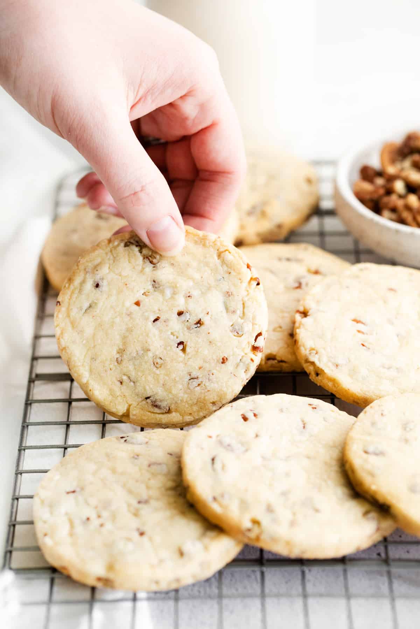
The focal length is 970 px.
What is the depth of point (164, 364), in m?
0.370
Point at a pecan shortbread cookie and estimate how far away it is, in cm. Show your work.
Pixel: (279, 477)
Endpoints: (196, 427), (382, 537)
Span in pixels = √((382 − 196)² + (537 − 427)²) = 216 px
Real span ≈ 7.3 cm
Distance from the camera = focal length × real span ÷ span in pixels = 970 × 7.3 ÷ 216 = 32.8 cm
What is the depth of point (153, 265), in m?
0.381
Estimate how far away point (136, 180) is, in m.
0.345
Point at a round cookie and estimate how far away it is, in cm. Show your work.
Pixel: (162, 327)
Endpoints: (56, 335), (266, 320)
Span in pixels = √((266 − 56)² + (335 − 320)²) = 211 px
Real span ≈ 8.1 cm
Distance from the camera = focal length × real span ÷ span in pixels = 970 × 8.1 ÷ 211 = 37.2 cm
